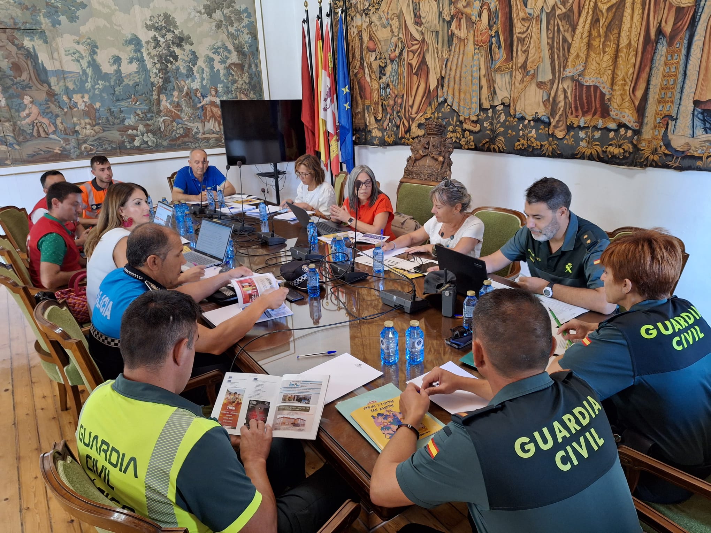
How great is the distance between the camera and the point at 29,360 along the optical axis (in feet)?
10.3

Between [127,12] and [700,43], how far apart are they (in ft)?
17.9

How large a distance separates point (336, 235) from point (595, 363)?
2.00 m

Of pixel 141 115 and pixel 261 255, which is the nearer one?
pixel 261 255

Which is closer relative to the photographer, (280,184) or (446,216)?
(446,216)

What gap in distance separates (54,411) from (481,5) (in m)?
4.06

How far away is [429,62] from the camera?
399 centimetres

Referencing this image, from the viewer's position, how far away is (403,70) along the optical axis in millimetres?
4297

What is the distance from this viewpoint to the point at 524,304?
1.01 metres

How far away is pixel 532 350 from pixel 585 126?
2550 millimetres

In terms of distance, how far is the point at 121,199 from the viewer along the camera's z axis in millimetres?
2527

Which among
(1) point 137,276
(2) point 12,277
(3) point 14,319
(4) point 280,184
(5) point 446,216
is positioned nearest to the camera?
(1) point 137,276

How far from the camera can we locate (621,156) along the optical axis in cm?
279

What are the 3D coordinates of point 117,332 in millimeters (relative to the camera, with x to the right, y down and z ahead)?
(-952, 264, 1753)

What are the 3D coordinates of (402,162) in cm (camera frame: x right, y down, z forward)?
(50, -110, 464)

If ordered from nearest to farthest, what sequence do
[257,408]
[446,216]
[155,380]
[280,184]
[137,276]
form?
[155,380]
[257,408]
[137,276]
[446,216]
[280,184]

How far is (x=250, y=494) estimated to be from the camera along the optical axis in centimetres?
100

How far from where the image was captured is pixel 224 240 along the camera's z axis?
2621 millimetres

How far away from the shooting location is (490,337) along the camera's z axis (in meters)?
1.01

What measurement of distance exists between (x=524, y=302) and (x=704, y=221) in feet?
7.34

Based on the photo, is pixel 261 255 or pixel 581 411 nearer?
pixel 581 411

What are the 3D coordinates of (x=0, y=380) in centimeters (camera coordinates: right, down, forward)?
(-234, 76, 289)

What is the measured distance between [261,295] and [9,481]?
1538 mm
